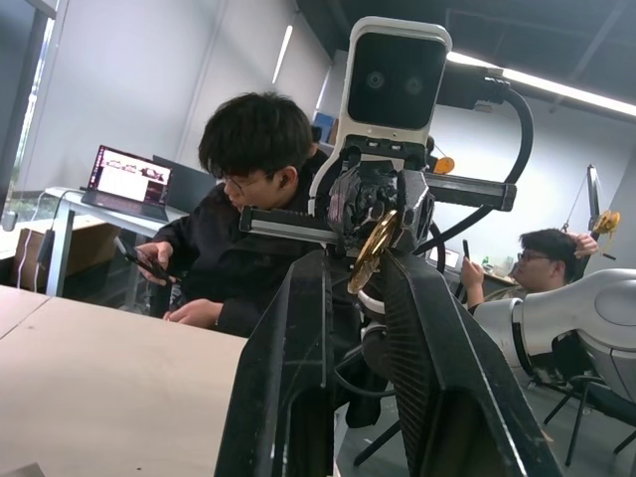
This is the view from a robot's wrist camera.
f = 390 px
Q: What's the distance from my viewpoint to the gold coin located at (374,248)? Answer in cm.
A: 9.9 cm from the camera.
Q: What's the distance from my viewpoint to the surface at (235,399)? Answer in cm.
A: 6.1 cm from the camera.
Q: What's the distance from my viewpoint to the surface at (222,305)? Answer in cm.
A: 87.0 cm from the camera.
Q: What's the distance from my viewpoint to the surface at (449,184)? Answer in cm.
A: 16.8 cm from the camera.
